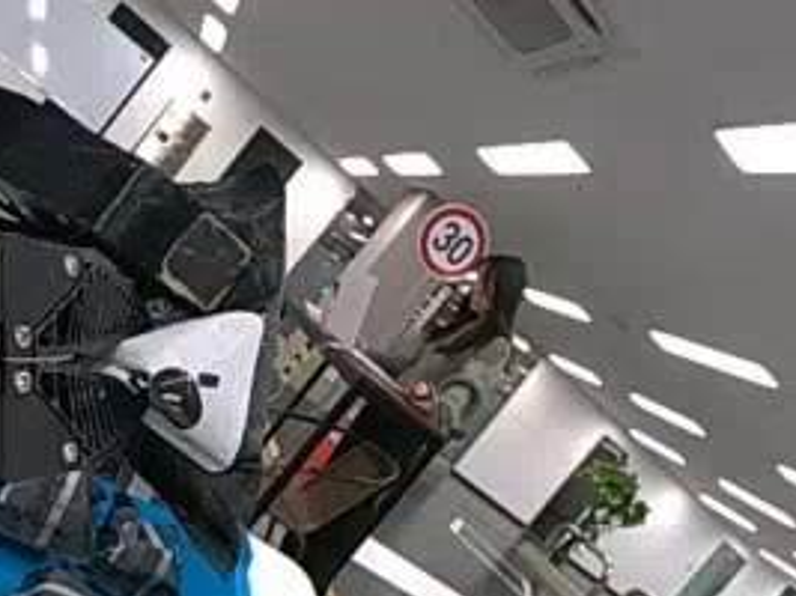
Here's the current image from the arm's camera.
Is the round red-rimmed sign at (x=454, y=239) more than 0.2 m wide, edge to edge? Yes.
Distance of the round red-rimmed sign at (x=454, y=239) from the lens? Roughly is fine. About 3.79 m.
